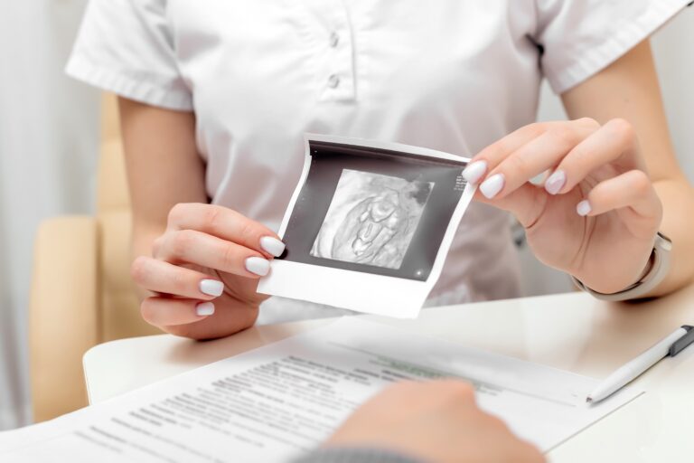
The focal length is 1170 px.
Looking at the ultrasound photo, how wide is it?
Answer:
9.2 centimeters
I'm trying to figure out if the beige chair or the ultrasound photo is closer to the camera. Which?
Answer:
The ultrasound photo
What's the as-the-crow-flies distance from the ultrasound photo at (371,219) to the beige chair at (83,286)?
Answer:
35.0 centimeters
